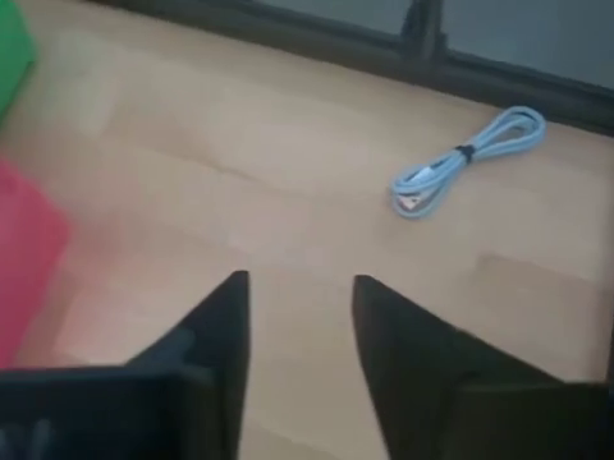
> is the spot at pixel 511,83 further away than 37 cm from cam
No.
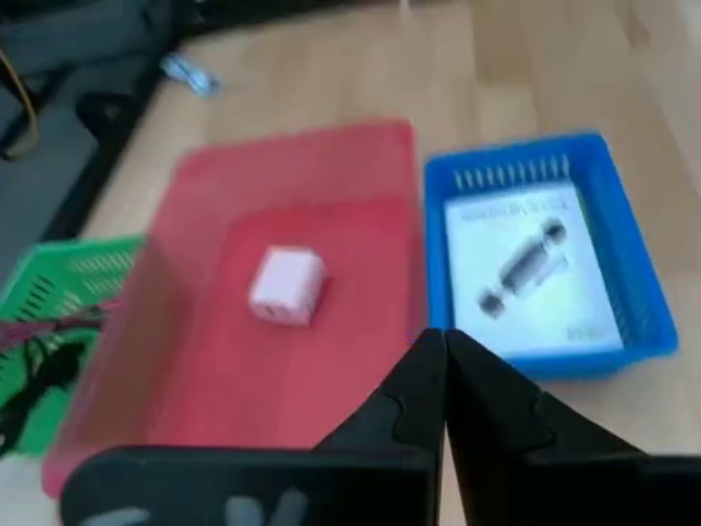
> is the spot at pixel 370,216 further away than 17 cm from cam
Yes.
